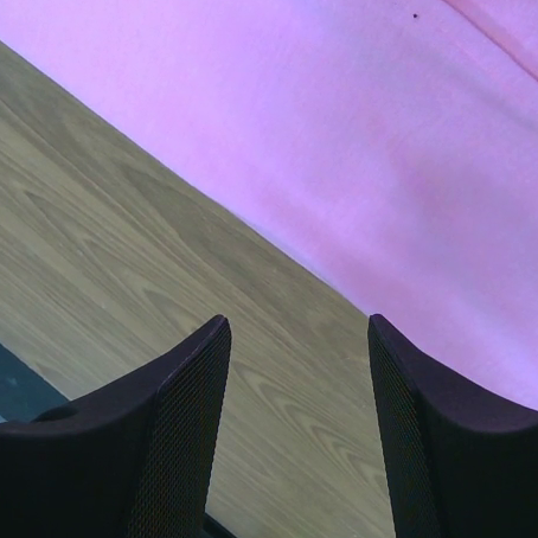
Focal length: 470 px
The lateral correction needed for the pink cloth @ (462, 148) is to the right.
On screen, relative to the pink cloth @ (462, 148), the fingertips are lower.
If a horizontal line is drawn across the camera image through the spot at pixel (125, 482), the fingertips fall above it.
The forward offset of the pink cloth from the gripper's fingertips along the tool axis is 5 cm.
